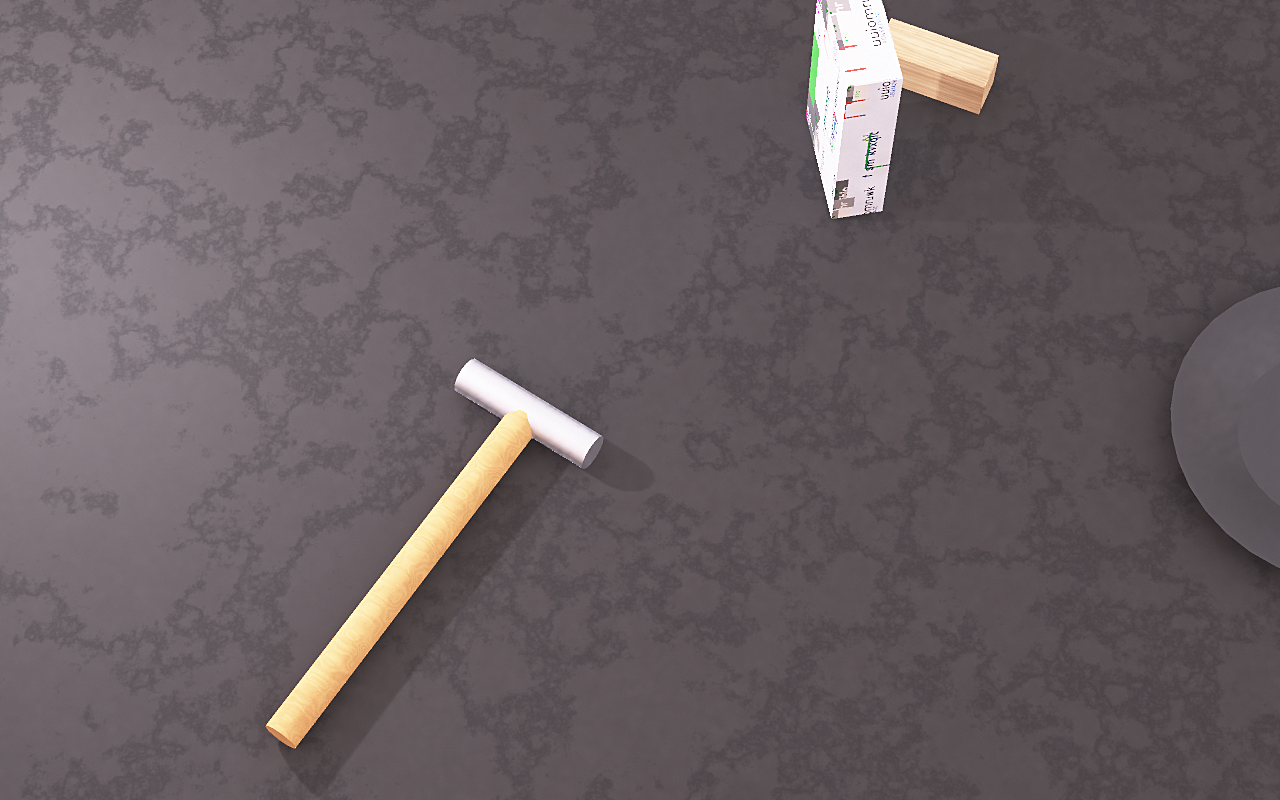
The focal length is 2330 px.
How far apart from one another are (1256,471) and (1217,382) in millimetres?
70

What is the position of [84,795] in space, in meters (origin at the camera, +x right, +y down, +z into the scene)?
(-0.367, 0.261, 1.539)

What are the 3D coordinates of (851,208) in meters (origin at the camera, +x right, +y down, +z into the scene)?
(0.156, -0.141, 1.715)

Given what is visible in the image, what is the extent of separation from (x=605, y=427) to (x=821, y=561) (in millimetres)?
182

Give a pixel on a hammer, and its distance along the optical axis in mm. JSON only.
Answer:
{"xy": [436, 534], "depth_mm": 1591}

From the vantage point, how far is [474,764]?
5.068 ft

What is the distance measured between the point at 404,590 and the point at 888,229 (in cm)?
45.1

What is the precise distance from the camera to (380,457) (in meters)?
1.64

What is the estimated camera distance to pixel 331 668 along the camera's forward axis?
154.9 cm

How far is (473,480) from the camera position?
5.274 ft

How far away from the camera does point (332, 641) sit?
5.124 feet

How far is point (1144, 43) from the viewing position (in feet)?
5.87

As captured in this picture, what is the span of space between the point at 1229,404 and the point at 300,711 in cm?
68.1

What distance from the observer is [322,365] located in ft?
5.50

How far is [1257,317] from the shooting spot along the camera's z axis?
65.61 inches

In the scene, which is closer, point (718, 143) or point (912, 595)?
point (912, 595)

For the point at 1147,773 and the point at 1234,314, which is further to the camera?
the point at 1234,314

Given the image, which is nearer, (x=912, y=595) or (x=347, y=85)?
(x=912, y=595)
